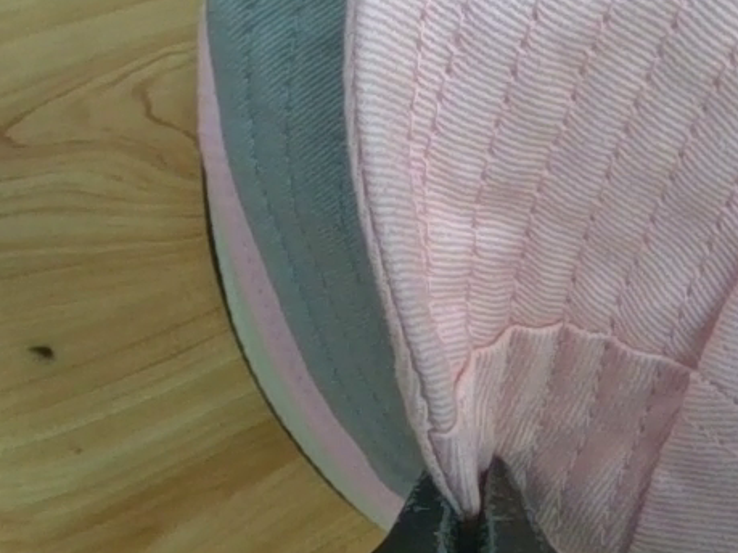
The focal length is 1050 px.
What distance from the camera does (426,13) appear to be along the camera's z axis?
4.93 inches

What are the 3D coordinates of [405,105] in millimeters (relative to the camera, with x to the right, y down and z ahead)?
(5, -20, 127)

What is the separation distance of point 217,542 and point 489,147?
18.2 cm

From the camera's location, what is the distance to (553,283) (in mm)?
136

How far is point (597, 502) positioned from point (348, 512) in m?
0.16

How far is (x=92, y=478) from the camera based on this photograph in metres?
0.28

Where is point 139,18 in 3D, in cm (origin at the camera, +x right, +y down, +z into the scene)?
(-6.8, -7.7, 32.7)

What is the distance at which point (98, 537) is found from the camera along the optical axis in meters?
0.27

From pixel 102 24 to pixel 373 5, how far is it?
0.715 feet

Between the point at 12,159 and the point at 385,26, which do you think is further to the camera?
the point at 12,159

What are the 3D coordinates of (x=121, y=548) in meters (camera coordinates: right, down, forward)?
(-0.063, 0.071, 0.273)

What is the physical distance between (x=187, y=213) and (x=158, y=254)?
0.02 metres

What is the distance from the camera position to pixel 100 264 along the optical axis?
11.71 inches

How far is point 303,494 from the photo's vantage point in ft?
0.96

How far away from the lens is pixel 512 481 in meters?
0.13

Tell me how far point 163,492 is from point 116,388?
3.1 centimetres

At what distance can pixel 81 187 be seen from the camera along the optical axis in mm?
304

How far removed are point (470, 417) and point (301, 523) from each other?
0.17m

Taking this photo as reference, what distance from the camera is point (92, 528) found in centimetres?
27.3
